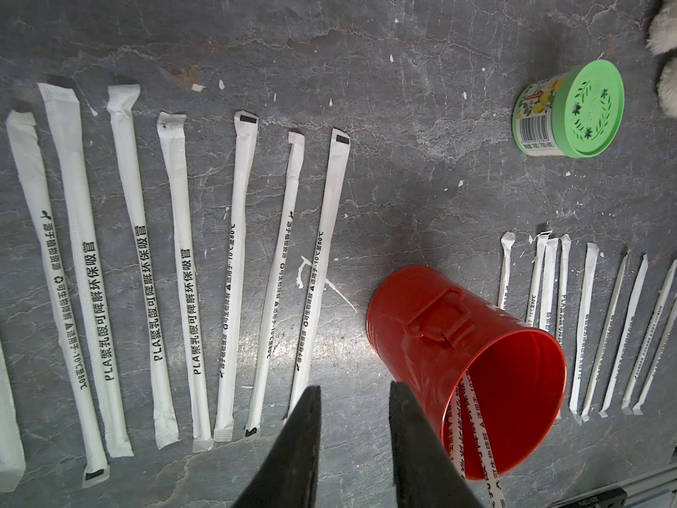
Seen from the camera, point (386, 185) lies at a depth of 23.2 cm.
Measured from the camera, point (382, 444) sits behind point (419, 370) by 12.4 cm.
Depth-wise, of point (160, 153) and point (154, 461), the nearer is point (160, 153).
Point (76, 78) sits 16.8 cm from the camera.
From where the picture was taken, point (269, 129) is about 19.9 cm away.
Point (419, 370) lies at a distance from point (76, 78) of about 25.3 cm.
